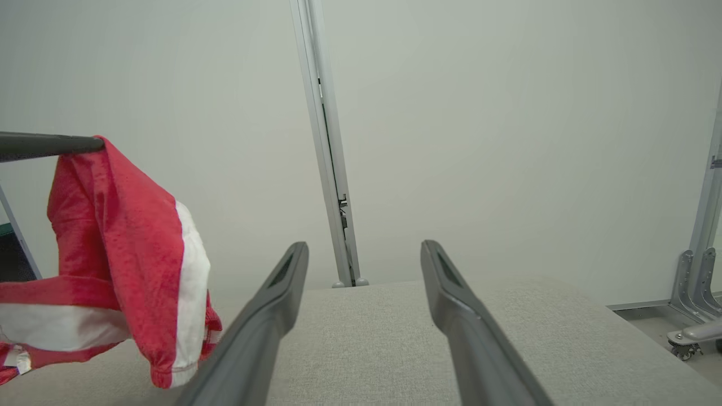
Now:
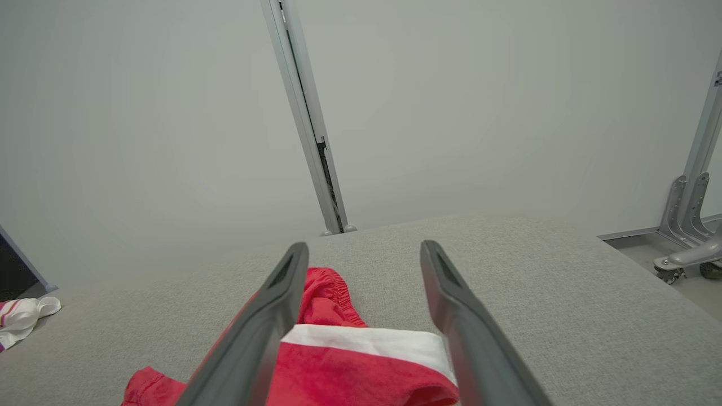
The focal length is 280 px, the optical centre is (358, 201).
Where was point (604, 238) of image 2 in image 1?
[614, 308]
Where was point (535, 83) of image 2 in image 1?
[541, 156]
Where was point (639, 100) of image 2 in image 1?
[641, 176]
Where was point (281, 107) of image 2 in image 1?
[308, 162]
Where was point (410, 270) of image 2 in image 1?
[426, 329]
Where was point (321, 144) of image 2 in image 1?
[342, 201]
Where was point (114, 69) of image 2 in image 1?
[163, 118]
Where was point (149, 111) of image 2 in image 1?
[187, 157]
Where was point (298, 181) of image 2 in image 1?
[315, 231]
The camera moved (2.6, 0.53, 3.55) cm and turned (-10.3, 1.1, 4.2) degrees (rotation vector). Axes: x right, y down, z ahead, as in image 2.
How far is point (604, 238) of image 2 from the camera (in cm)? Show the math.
Same point in image 1: (614, 308)
Lens distortion: too large to triangulate
Depth by eye ≈ 82.2 cm
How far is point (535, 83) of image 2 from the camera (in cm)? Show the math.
Same point in image 1: (541, 156)
Lens distortion: small
Corrected for the turn = (541, 156) rotated by (10.3, -1.1, -4.2) degrees = (537, 89)
Shift in y = 89 - 83 = 6 px, too small to triangulate
Depth by eye ≈ 66.3 cm
